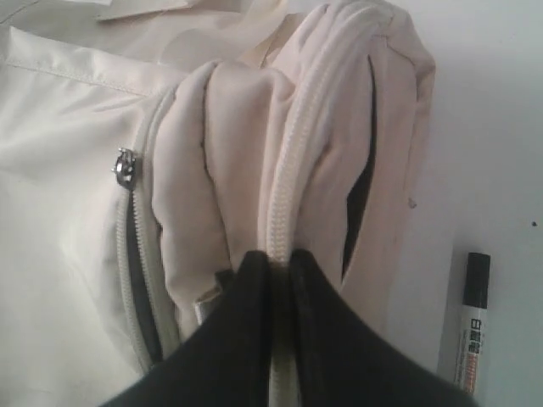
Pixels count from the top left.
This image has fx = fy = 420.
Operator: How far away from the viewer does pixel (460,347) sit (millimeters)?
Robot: approx. 264 mm
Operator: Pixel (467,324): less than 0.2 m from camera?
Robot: no
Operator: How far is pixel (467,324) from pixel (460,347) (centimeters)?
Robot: approx. 1.5 cm
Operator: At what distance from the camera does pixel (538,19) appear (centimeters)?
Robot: approx. 31.4 cm
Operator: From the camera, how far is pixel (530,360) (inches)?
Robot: approx. 10.1 in
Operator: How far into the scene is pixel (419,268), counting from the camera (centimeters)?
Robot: approx. 28.5 cm
